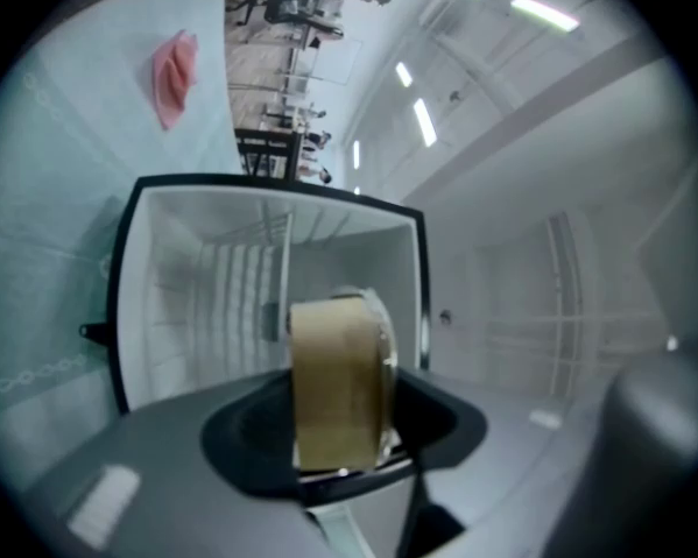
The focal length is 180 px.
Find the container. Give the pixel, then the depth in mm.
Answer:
(340, 380), 74 mm

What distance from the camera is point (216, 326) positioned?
31.9cm

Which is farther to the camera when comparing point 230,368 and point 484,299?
point 484,299

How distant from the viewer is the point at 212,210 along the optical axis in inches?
8.38

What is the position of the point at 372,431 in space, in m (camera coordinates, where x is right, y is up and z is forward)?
(0.012, -0.077, 0.071)

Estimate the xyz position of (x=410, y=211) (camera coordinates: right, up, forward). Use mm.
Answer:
(106, 116, 282)

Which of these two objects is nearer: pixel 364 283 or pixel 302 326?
pixel 302 326

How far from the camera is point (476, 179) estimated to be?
3.789 feet

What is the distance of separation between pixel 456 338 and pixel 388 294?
7.935 ft

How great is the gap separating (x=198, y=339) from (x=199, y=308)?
2.73 inches

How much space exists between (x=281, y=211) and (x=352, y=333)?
0.23 metres

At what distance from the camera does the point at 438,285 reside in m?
2.54

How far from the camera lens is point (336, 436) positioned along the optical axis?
0.07 metres

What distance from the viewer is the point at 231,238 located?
0.32 m

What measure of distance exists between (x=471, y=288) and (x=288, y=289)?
244.2cm

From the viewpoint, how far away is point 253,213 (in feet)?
0.78

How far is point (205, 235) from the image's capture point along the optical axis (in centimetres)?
29.2
